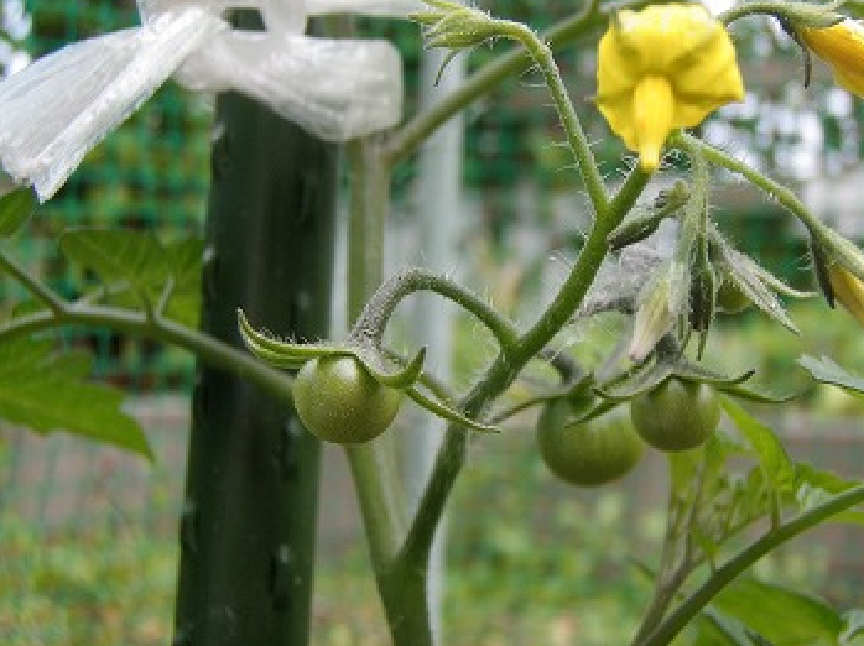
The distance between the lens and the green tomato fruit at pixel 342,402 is 27 cm.
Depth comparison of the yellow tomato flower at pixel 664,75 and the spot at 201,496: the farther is the spot at 201,496.
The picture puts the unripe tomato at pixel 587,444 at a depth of 32 cm.
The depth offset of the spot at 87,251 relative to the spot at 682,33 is 9 cm.
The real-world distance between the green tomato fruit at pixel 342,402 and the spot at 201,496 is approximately 8 cm.
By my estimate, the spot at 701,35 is 25 cm from the camera.
